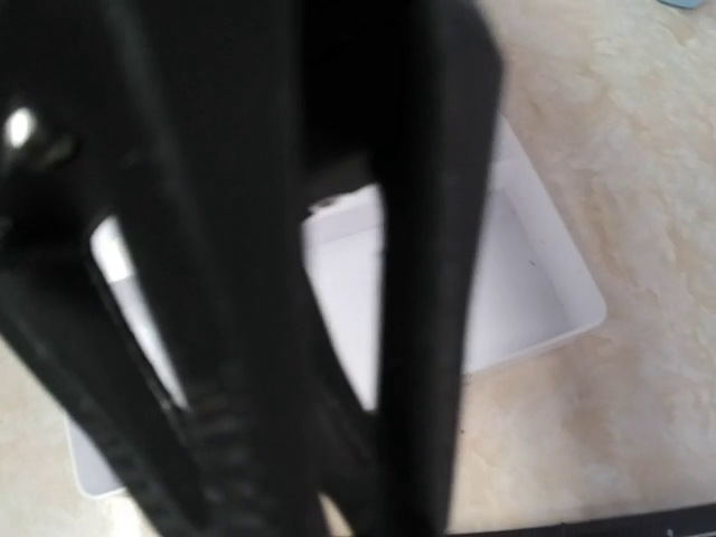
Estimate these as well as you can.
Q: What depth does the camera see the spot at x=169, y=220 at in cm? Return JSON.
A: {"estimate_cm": 4.3}
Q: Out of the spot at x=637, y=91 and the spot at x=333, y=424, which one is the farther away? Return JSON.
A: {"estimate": "spot at x=637, y=91"}
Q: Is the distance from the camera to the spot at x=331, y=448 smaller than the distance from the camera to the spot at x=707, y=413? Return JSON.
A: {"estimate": true}
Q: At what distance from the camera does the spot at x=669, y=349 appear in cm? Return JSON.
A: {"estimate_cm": 29.8}
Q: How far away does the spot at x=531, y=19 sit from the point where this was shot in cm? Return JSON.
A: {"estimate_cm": 39.6}
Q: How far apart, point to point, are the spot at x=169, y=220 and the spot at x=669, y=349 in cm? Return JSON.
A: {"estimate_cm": 32.4}
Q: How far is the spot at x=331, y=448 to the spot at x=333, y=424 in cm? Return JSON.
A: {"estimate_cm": 0.4}
